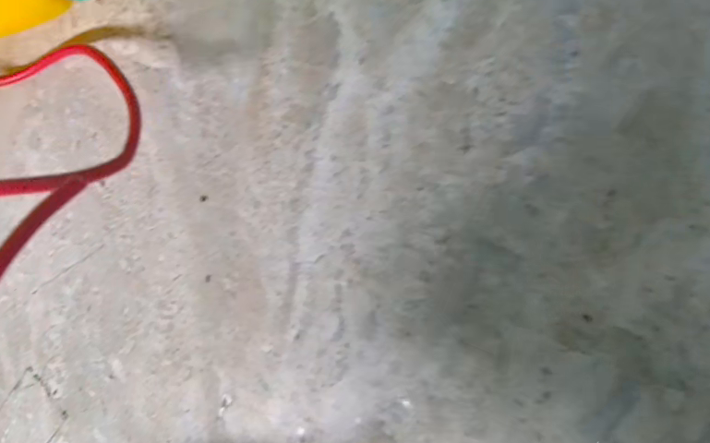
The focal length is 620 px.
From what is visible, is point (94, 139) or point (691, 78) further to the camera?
point (94, 139)

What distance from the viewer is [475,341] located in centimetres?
12.4

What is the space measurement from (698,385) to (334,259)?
0.209 ft

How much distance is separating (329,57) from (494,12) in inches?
1.27

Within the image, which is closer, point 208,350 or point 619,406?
point 619,406

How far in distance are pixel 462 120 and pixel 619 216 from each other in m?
0.03

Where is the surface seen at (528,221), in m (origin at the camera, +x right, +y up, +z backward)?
(0.030, 0.000, -0.118)

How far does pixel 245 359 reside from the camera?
5.54 inches

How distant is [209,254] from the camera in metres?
0.14

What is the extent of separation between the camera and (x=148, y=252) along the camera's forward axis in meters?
0.15

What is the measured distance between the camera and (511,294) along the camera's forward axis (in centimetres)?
12.1

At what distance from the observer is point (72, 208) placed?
15.4cm

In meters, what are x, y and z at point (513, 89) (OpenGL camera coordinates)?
(0.027, 0.023, -0.117)

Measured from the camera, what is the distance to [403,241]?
0.13m

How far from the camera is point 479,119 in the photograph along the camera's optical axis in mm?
119

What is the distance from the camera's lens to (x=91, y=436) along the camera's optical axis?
15.9cm

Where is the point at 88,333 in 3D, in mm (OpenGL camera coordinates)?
(-70, -28, -156)

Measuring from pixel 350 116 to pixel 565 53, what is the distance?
0.04m

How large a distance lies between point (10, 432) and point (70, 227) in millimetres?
63

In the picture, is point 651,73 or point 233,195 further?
point 233,195
